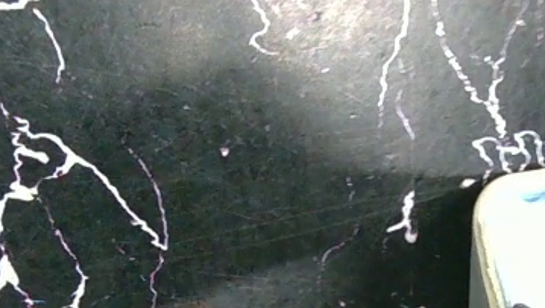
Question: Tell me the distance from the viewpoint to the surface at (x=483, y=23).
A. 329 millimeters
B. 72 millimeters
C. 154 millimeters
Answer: C.

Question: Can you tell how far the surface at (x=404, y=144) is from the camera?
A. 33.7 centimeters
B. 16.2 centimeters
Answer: B.

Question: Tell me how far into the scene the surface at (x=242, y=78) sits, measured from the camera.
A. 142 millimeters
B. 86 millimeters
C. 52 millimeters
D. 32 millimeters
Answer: A.

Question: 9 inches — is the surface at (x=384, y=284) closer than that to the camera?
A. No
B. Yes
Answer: B.

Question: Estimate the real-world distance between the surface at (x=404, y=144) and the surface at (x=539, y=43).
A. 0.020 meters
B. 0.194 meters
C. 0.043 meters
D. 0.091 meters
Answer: C.

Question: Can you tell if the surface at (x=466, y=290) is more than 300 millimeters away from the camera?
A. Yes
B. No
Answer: B.

